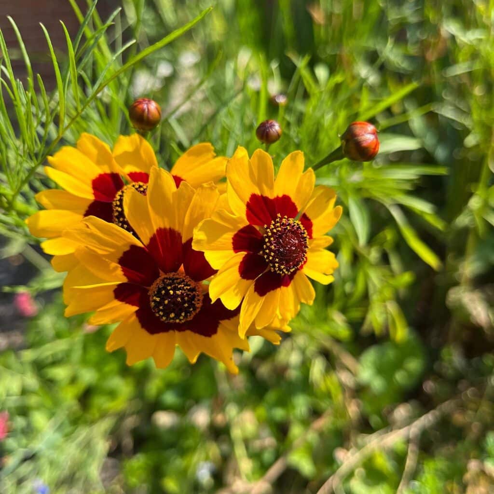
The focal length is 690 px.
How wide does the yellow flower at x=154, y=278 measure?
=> approx. 0.040 m
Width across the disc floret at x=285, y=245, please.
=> approx. 0.009 m
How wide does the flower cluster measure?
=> approx. 0.061 m
